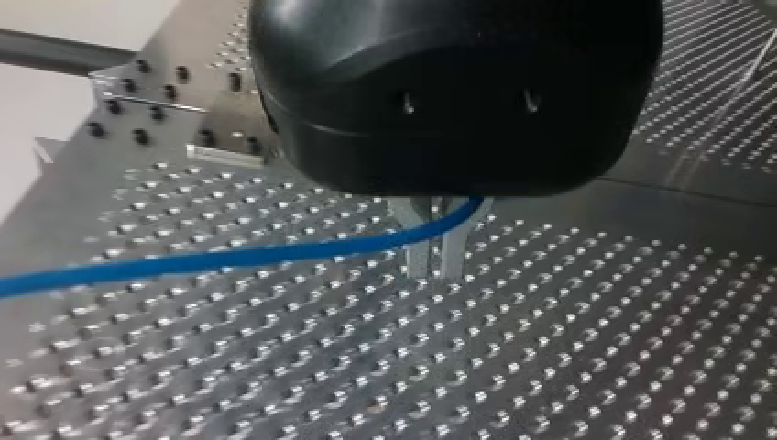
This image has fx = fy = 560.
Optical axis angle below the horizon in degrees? 41°
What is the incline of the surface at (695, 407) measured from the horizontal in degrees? 0°
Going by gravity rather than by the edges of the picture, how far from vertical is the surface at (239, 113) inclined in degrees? 89°
